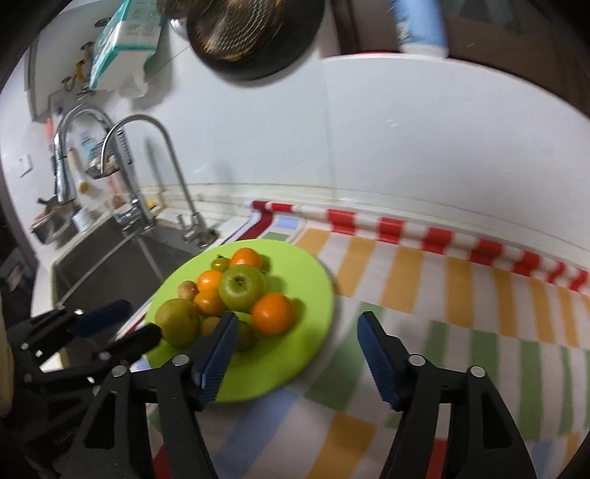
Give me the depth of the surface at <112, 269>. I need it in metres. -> Close to 0.402 m.
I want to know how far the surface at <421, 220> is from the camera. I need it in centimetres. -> The surface at <421, 220> sits about 26.0 cm away.
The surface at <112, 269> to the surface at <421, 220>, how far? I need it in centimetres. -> Looks like 61.8 cm.
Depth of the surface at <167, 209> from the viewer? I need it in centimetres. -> I'd estimate 55.2 cm.
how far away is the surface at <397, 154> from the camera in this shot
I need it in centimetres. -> Around 24.2 cm.
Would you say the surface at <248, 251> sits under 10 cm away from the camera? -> no
